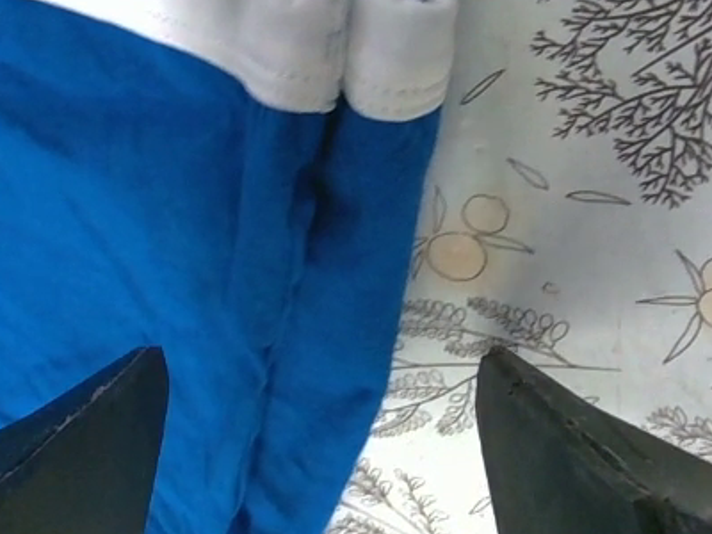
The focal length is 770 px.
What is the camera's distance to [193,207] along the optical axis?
15.1cm

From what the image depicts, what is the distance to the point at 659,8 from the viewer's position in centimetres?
11.2

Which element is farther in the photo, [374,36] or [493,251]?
[493,251]

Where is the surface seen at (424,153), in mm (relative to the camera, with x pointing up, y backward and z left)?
(19, -128, -11)

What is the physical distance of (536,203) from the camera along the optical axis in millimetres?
135

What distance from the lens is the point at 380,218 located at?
13.4cm

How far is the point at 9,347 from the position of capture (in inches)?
7.84

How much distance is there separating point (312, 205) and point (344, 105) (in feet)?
0.068

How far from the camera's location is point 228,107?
0.139 m

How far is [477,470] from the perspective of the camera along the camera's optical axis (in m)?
0.171

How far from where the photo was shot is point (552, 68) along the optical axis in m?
0.122

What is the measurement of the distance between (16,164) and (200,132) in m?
0.046

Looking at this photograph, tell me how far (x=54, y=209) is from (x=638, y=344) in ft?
0.400

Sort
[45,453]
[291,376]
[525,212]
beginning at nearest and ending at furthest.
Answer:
1. [45,453]
2. [525,212]
3. [291,376]

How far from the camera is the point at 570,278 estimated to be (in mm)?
139

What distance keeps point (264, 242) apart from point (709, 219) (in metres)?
0.074

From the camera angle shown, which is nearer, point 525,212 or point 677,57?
point 677,57

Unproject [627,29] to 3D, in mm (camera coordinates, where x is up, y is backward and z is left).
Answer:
(35, -115, -40)

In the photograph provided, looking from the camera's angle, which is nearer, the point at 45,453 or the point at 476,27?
the point at 45,453

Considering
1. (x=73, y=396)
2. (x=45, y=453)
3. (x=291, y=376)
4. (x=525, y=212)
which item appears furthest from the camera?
(x=291, y=376)

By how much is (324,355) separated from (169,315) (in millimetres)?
38

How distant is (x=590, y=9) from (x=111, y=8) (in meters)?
0.079

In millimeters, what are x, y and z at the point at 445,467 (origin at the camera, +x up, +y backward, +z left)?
(-45, -175, -20)
